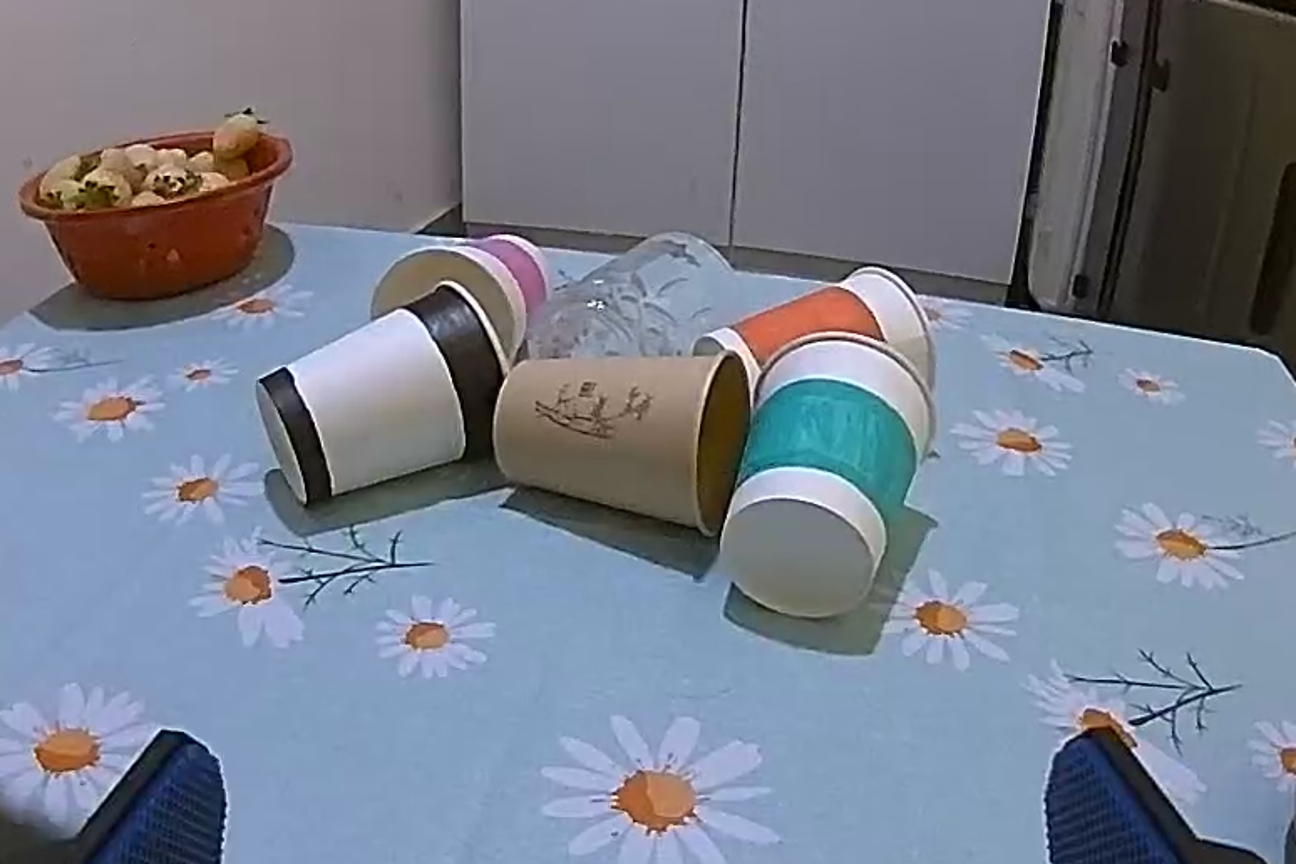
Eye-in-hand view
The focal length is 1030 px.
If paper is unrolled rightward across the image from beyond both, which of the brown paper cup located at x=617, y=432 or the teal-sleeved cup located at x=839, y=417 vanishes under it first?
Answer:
The brown paper cup.
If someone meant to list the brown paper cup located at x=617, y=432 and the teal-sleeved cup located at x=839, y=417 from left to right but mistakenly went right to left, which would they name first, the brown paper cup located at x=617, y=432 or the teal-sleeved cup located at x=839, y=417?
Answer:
The teal-sleeved cup.
